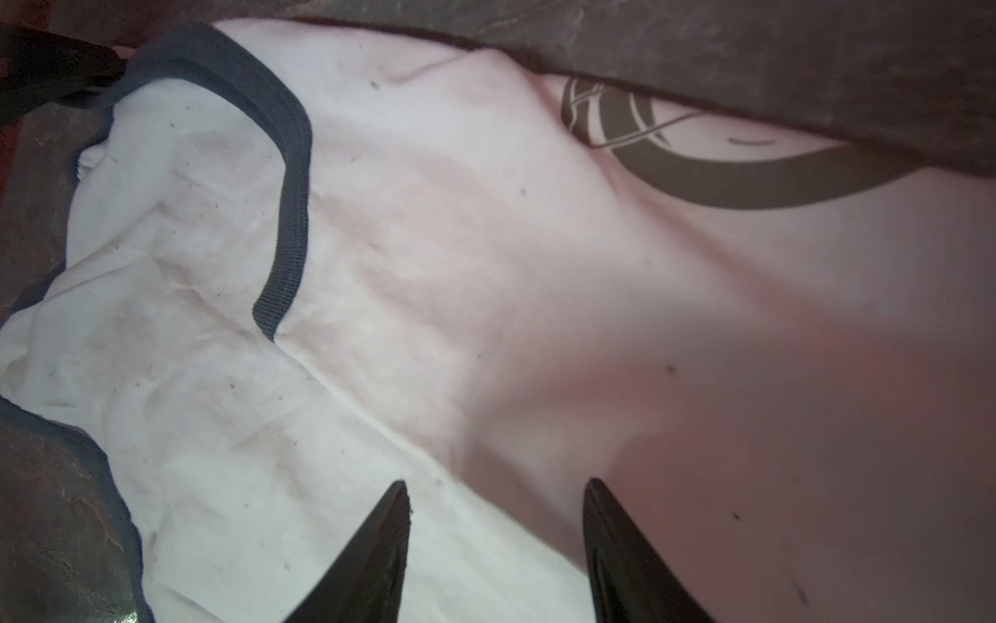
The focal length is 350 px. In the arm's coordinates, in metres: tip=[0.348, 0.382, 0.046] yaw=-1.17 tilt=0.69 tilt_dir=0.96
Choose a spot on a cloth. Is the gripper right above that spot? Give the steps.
Cloth: at (565, 282)
Spot straight below the gripper: (512, 477)
Gap right in the image ≈ 0.019 m
Gap up in the image ≈ 0.058 m
Image right, in the arm's axes = (cos(yaw), sin(yaw)) = (cos(-1.17), sin(-1.17)) = (0.390, -0.921)
Image up, in the arm's axes = (-sin(yaw), cos(yaw)) = (0.921, 0.390)
Move = gap right × image right + gap up × image up = 0.019 × (0.390, -0.921) + 0.058 × (0.921, 0.390) = (0.061, 0.005) m
Goal = tip + move = (0.348, 0.382) + (0.061, 0.005) = (0.409, 0.387) m
Length of the move = √(0.061² + 0.005²) = 0.061 m
Lined up (within 0.02 m)? 0.061 ≥ 0.02, so no
